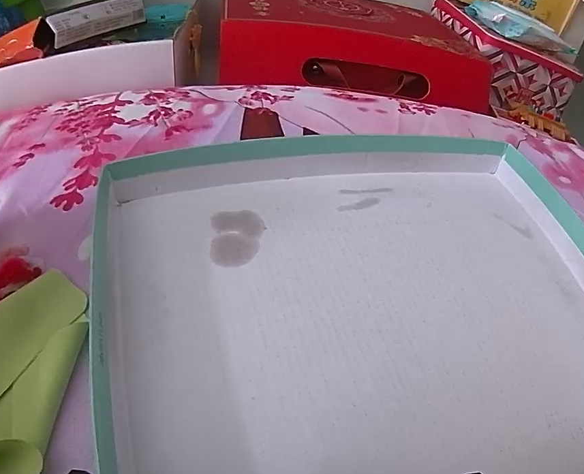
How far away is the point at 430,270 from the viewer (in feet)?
0.74

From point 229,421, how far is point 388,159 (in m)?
0.20

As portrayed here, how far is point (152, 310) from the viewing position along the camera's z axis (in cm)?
18.9

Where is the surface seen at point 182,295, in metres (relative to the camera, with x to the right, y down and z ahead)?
(-0.053, 0.027, 0.197)

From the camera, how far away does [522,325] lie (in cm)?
20.4

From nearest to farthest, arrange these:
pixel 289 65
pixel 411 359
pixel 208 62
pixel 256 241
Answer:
pixel 411 359, pixel 256 241, pixel 289 65, pixel 208 62

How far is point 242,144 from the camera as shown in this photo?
248 mm

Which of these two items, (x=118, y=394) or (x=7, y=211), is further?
(x=7, y=211)

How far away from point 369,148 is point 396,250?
0.08 metres

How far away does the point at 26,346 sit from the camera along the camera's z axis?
16.1 centimetres

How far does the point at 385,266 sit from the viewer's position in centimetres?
22.2

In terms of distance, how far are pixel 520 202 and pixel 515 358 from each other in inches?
5.78

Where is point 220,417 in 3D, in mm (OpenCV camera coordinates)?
(-29, 71, 155)

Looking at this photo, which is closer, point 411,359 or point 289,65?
point 411,359

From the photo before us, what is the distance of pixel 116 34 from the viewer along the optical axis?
1.470 feet

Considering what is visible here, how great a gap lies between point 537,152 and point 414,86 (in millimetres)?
171

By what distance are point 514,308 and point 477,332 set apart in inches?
1.41

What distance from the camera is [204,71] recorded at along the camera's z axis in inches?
20.96

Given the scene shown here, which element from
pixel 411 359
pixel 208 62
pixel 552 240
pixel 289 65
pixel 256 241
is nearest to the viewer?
pixel 411 359

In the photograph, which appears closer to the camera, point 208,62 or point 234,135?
point 234,135

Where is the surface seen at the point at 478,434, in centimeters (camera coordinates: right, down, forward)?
(8.4, 8.2, 15.7)

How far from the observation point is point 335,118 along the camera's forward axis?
1.111ft

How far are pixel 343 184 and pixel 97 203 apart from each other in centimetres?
14.9
